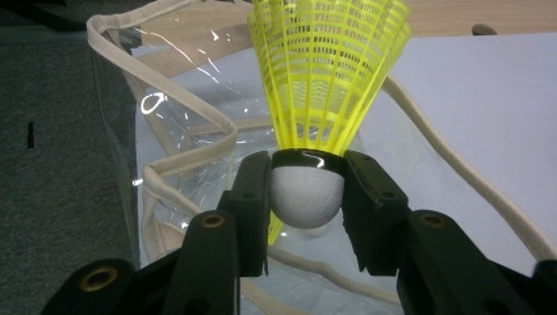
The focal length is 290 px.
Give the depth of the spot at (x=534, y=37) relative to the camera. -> 467 millimeters
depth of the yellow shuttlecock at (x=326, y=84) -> 81 millimeters
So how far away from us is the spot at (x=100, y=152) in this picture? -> 958 millimeters
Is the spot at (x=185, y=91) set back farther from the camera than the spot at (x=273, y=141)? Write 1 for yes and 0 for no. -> 0
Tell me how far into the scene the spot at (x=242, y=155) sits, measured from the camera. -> 319 millimeters
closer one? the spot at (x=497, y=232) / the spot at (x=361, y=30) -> The spot at (x=361, y=30)
